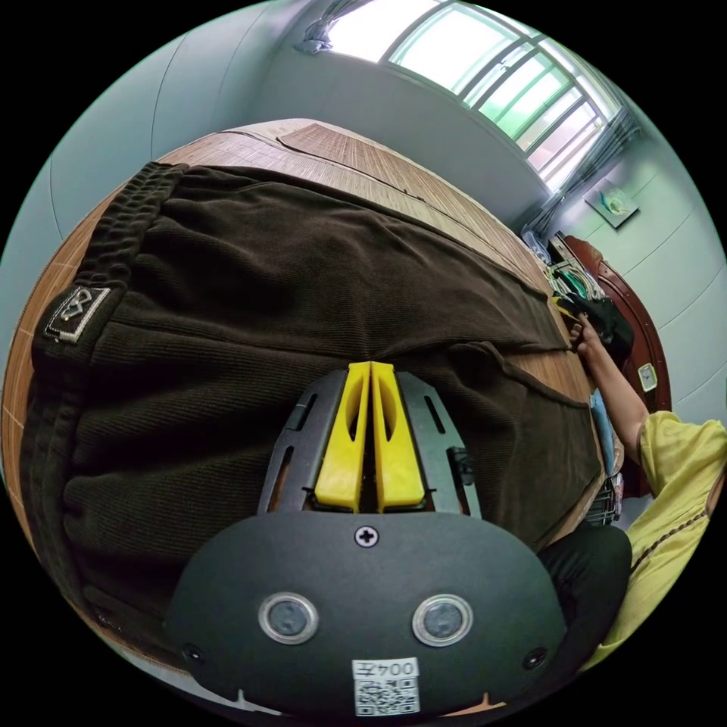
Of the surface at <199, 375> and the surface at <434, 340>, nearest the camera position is the surface at <199, 375>.
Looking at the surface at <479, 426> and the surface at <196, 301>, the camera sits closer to the surface at <196, 301>.
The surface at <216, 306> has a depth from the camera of 116 millimeters.
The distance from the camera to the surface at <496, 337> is 215 millimeters.
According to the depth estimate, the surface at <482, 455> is 159 millimeters from the camera.
